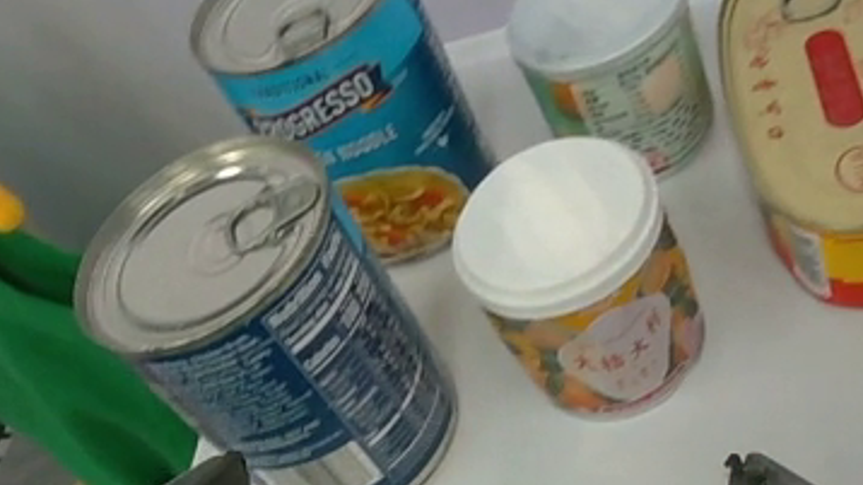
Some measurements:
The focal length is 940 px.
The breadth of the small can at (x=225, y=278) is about 7.5 cm.
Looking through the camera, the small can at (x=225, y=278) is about 26.6 cm away.
